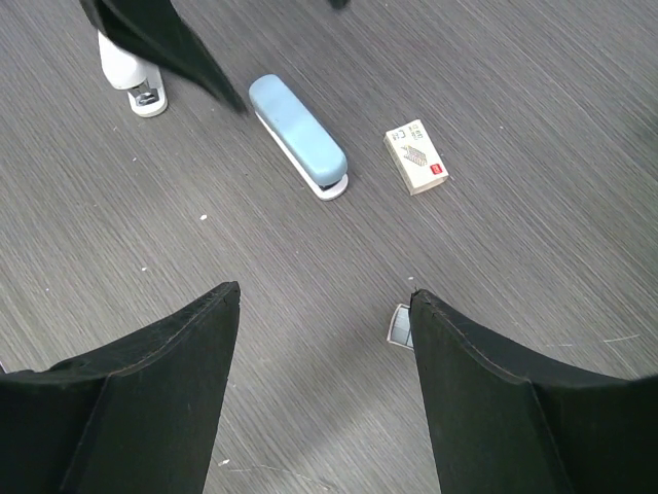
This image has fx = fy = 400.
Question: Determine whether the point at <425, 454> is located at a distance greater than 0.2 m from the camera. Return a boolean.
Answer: true

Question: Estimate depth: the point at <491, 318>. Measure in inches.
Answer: 12 in

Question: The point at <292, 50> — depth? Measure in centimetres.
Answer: 36 cm

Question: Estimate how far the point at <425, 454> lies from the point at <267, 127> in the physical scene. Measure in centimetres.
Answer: 28 cm

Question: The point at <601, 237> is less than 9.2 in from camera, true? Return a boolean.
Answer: false

